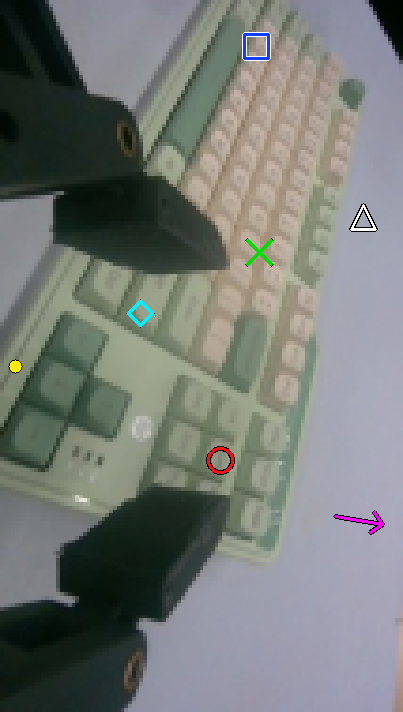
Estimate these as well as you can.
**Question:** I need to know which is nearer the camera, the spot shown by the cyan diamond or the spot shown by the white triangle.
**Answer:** The spot shown by the cyan diamond.

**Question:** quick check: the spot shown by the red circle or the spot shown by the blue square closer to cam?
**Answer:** The spot shown by the red circle.

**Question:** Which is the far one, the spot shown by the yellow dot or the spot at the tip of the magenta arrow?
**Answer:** The spot at the tip of the magenta arrow.

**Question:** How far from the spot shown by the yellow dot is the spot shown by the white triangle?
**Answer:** Approximately 0.338 meters.

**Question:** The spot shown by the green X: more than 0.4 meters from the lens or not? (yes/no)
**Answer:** No.

